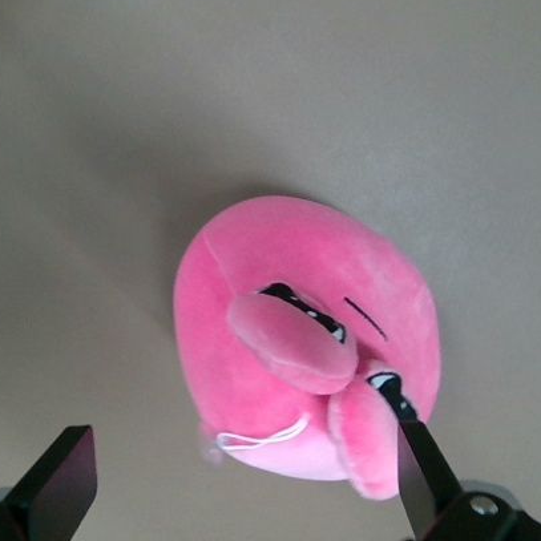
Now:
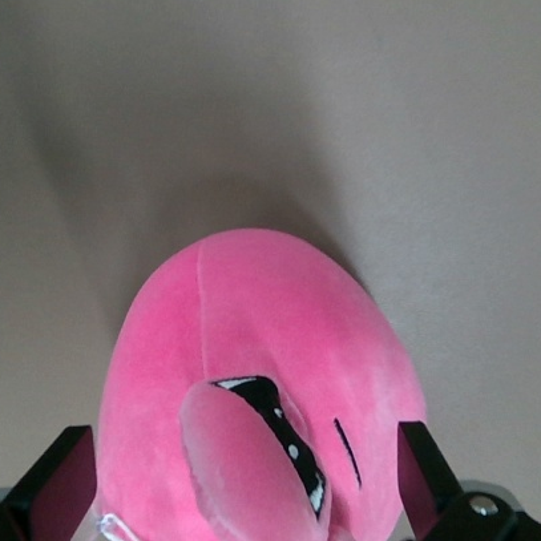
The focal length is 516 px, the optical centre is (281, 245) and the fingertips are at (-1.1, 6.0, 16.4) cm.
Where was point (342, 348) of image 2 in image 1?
[329, 249]
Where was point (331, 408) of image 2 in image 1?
[338, 291]
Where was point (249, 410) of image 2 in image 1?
[270, 297]
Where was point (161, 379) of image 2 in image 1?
[212, 322]
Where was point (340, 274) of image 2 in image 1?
[314, 205]
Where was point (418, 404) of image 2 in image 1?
[411, 271]
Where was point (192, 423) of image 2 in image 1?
[235, 320]
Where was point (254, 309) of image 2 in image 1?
[255, 248]
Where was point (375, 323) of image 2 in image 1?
[351, 226]
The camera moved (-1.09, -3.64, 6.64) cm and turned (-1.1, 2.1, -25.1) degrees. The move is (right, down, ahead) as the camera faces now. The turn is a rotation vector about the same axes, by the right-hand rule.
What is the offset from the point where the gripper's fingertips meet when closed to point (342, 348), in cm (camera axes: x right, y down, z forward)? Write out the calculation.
Match in image 1: (329, 249)
Lens distortion: small
Without the rotation = (329, 249) rotated by (1.1, -2.1, 25.1) degrees = (306, 255)
Disparity in y = 255 − 348 = -93 px
Pixels from centre = 255 − 245 = 10 px
Depth = (focal length × move down − pixels from centre × move ahead) ÷ disparity = (516 × (-3.64) − 10 × 6.64) ÷ (-93) = (-1878.24 − 66.4) ÷ (-93) = -1944.64 ÷ (-93) = 20.9 cm
Right of the camera = (x − centre x) × depth ÷ focal length = (342 − 281) × 20.9 ÷ 516 = 2.5 cm
Down from the camera = (y − centre y) × depth ÷ focal length = (348 − 245) × 20.9 ÷ 516 = 4.2 cm
From the fingertips = (right, down, depth) − fingertips = (2.5, 4.2, 20.9) − (-1.1, 6.0, 16.4) = (3.6, -1.8, 4.5) cm
Would closing now pinch that exact spot? no
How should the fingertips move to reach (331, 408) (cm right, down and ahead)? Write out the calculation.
Match in image 1: (338, 291)
Lens distortion: small
Without the rotation = (338, 291) rotated by (1.1, -2.1, 25.1) degrees = (297, 297)
Disparity in y = 297 − 408 = -111 px
Pixels from centre = 297 − 245 = 52 px
Depth = (focal length × move down − pixels from centre × move ahead) ÷ disparity = (516 × (-3.64) − 52 × 6.64) ÷ (-111) = (-1878.24 − 345.28) ÷ (-111) = -2223.52 ÷ (-111) = 20.0 cm
Right of the camera = (x − centre x) × depth ÷ focal length = (331 − 281) × 20.0 ÷ 516 = 1.9 cm
Down from the camera = (y − centre y) × depth ÷ focal length = (408 − 245) × 20.0 ÷ 516 = 6.3 cm
From the fingertips = (right, down, depth) − fingertips = (1.9, 6.3, 20.0) − (-1.1, 6.0, 16.4) = (3.0, 0.3, 3.6) cm
Would closing now pinch that exact spot? no
